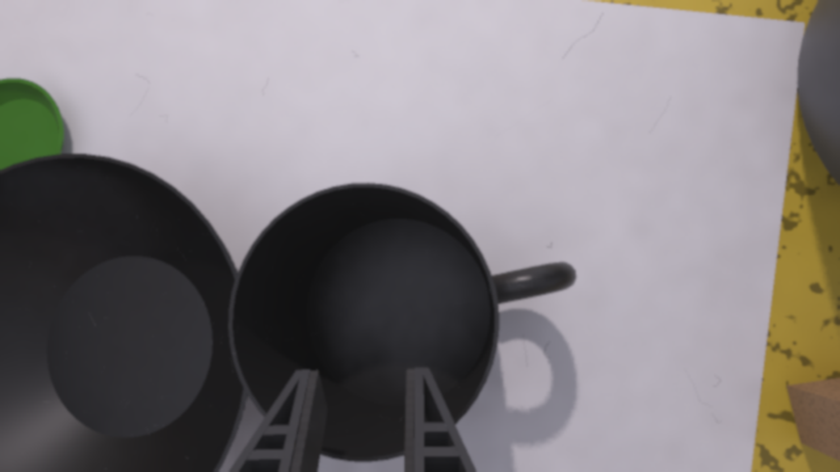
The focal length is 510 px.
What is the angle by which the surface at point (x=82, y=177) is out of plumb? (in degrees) 34
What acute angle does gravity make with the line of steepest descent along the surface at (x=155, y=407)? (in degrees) 90
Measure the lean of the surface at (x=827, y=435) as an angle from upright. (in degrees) 0
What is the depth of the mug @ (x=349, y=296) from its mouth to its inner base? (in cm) 6.9
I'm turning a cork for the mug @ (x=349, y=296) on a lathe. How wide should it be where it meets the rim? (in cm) 8.3
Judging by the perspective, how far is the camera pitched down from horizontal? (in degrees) 81
